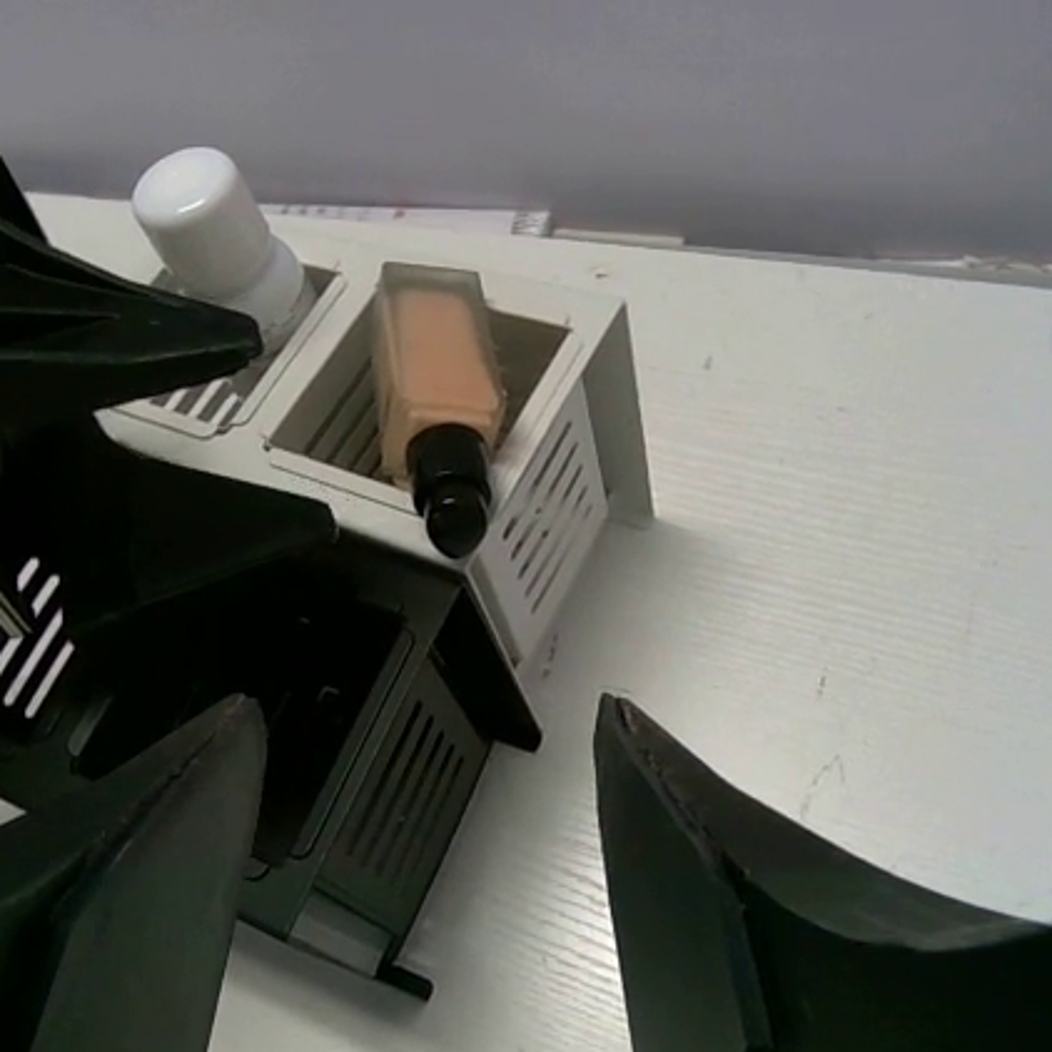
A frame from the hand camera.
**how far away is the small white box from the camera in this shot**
32.1cm

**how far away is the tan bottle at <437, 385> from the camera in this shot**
27.5cm

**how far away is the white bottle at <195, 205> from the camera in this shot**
29.3cm

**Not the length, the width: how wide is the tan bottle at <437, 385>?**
3.6cm

